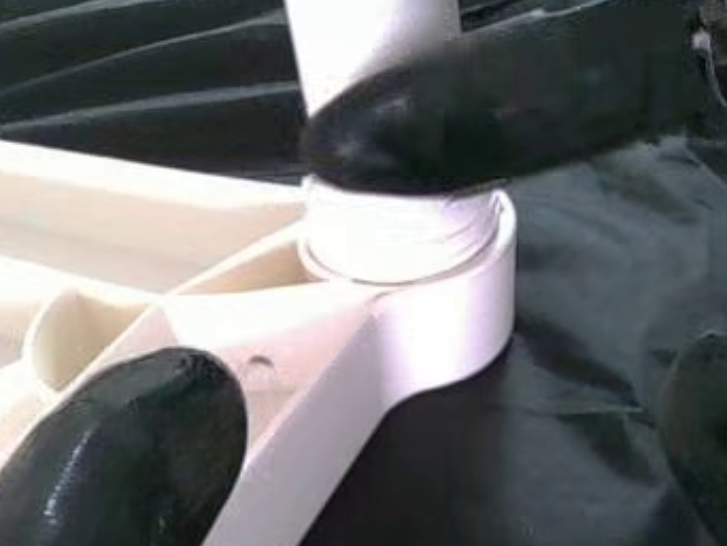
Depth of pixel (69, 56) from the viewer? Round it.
17 in
